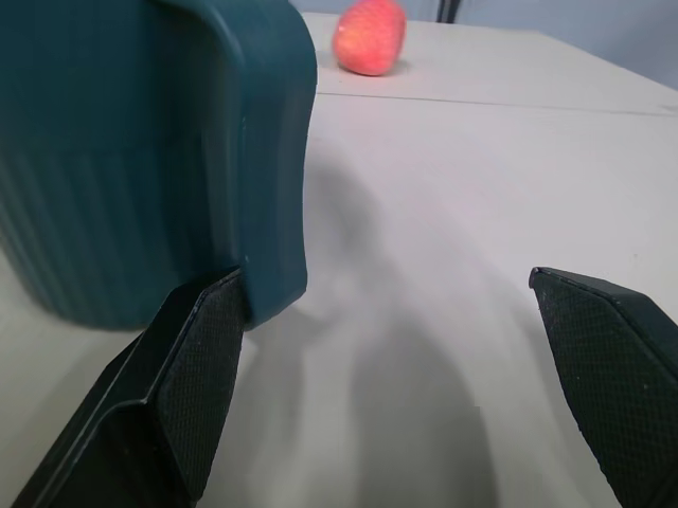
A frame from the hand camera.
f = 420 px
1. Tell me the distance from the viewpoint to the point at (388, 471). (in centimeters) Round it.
9
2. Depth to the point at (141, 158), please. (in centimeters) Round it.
8
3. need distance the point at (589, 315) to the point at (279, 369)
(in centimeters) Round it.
7
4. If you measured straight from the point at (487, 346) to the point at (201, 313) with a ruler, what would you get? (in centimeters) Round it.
9
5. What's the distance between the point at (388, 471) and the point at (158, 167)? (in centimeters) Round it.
8
